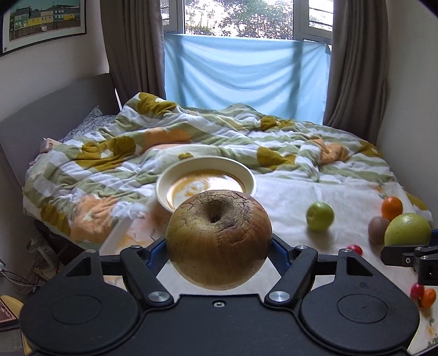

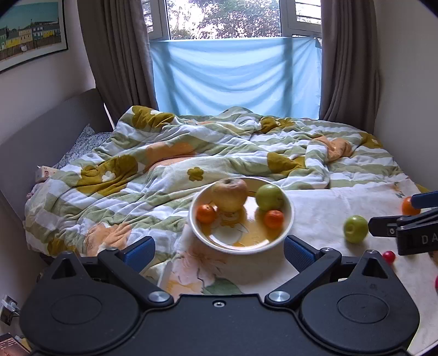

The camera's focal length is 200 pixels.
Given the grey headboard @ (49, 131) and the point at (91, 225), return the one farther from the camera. the grey headboard @ (49, 131)
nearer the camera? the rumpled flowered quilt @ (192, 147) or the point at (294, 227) the point at (294, 227)
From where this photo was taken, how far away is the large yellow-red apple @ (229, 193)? ~0.368m
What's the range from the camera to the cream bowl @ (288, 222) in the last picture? ~0.343m
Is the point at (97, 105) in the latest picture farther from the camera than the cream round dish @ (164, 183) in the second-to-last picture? yep
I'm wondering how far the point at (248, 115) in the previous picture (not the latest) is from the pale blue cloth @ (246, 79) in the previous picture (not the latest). ~0.423m
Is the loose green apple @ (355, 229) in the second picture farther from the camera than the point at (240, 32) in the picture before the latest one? nope
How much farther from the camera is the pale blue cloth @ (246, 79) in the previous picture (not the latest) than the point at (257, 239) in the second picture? 1.028m
